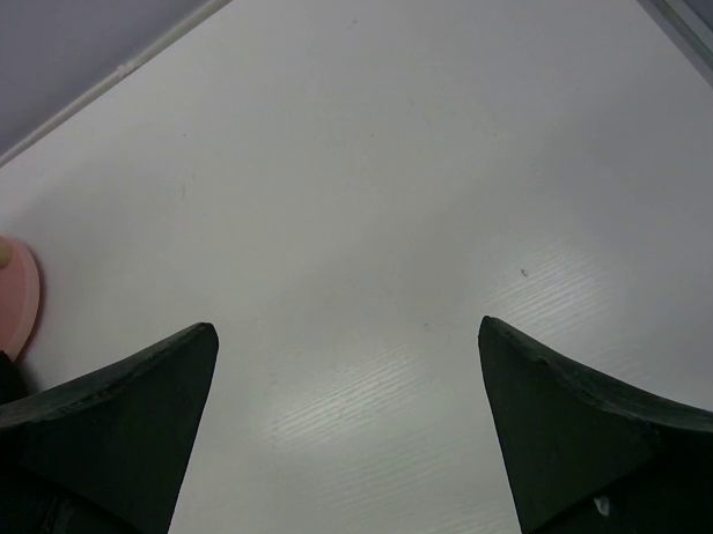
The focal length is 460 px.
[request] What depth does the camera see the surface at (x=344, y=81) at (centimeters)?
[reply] 46.9 centimetres
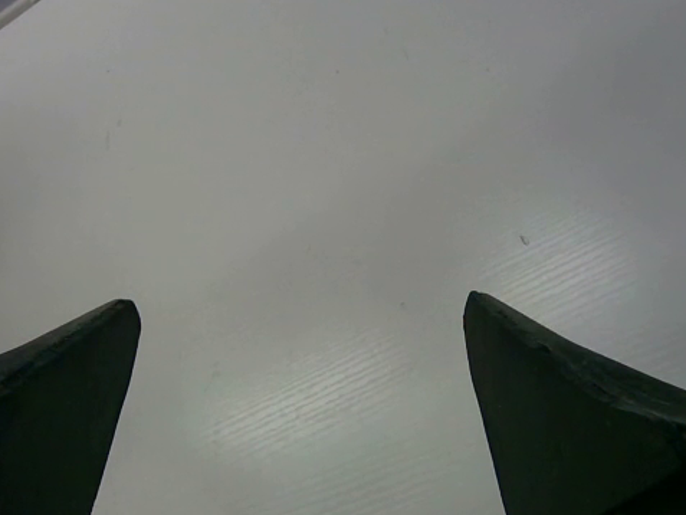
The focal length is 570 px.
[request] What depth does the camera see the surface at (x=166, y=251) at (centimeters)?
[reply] 45.9 centimetres
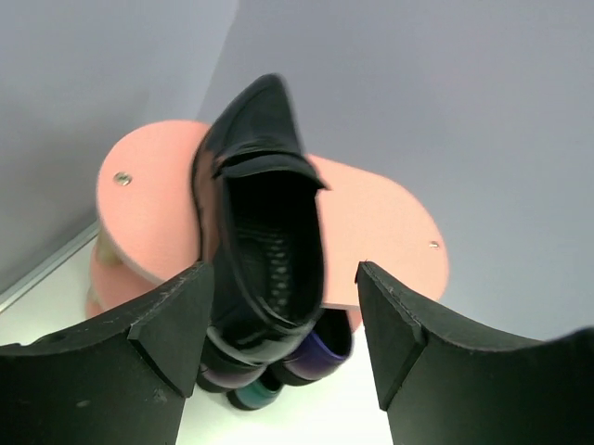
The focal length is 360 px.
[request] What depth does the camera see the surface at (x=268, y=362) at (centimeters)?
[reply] 24.2 centimetres
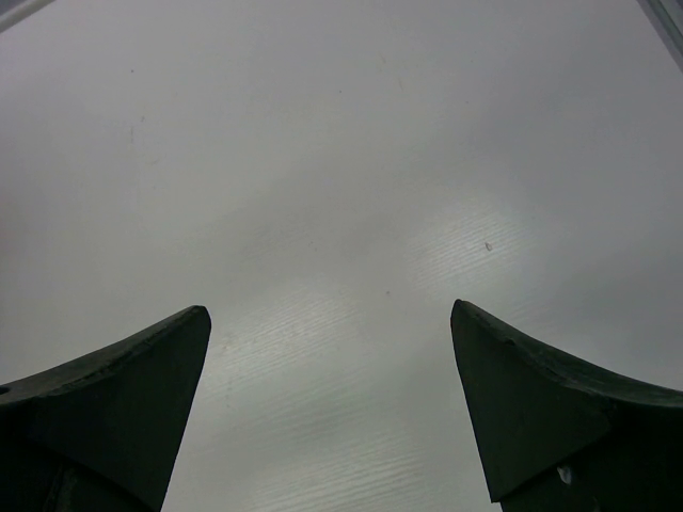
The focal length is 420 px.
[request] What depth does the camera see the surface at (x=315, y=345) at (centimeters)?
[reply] 36.5 centimetres
